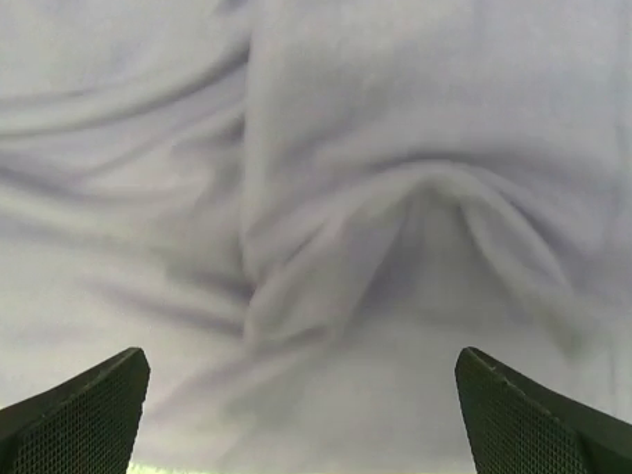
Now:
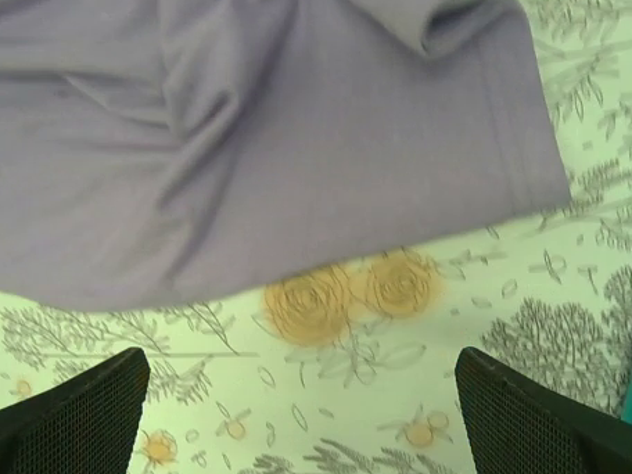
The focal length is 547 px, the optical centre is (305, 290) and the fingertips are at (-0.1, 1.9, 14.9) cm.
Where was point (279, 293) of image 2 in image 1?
out of view
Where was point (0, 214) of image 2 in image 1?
[24, 342]
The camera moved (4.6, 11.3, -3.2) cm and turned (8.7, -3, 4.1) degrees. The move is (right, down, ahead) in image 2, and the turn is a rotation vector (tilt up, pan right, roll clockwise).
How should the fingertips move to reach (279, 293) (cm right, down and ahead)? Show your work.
In image 1: out of view, so can't triangulate
Depth by eye ≈ 24.8 cm
Right of the camera = (x − centre x) × depth ÷ focal length = (279 − 305) × 24.8 ÷ 547 = -1.2 cm
Down from the camera = (y − centre y) × depth ÷ focal length = (293 − 290) × 24.8 ÷ 547 = 0.1 cm
From the fingertips = (right, down, depth) − fingertips = (-1.2, 0.1, 24.8) − (-0.1, 1.9, 14.9) = (-1.1, -1.8, 9.9) cm
Would the fingertips close on that exact spot? no
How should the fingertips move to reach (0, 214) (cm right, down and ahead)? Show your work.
In image 1: (24, 342)
Lens distortion: small
Without the rotation = (24, 342) rotated by (-8.7, 3, -4.1) degrees = (59, 445)
Parallax in y = 445 − 214 = 231 px
Pixels from centre = 445 − 290 = 155 px
Depth = (focal length × move down − pixels from centre × move ahead) ÷ parallax = (547 × 11.3 − 155 × (-3.2)) ÷ 231 = (6181.1 − (-496)) ÷ 231 = 6677.1 ÷ 231 = 28.9 cm
Right of the camera ≈ -16.3 cm
Down from the camera ≈ -4.1 cm
From the fingertips = (right, down, depth) − fingertips = (-16.3, -4.1, 28.9) − (-0.1, 1.9, 14.9) = (-16.2, -6.0, 14.0) cm
Would the fingertips close on that exact spot? no
